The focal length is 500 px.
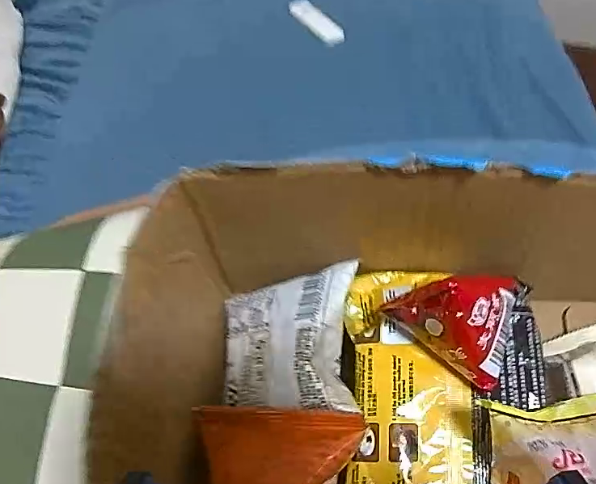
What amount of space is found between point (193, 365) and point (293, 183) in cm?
9.1

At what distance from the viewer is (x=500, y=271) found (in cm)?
23.8

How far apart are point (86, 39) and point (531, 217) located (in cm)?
104.5

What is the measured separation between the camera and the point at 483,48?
2.884 feet

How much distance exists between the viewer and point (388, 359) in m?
0.210

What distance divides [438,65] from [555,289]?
72.6cm

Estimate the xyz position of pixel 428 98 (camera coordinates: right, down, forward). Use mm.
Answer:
(219, -257, 832)

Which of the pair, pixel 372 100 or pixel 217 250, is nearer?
pixel 217 250

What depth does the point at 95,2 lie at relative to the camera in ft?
3.326

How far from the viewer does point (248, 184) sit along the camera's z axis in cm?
20.3

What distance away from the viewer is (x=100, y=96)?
0.880 metres

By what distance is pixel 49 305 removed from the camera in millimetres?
277

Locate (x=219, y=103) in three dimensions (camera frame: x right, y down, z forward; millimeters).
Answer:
(-139, -246, 850)

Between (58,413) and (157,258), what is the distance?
12.4 centimetres

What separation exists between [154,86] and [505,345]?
0.838 meters

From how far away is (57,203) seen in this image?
2.523 feet

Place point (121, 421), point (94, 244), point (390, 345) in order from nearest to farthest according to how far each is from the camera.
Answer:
1. point (121, 421)
2. point (390, 345)
3. point (94, 244)

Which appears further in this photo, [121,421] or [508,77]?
[508,77]

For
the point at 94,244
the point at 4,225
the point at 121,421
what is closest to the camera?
the point at 121,421

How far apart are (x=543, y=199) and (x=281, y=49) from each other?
0.812 metres

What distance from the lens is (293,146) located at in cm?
79.4

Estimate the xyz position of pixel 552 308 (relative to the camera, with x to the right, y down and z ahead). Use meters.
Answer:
(0.142, 0.034, 0.252)

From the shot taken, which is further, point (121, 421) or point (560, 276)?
point (560, 276)
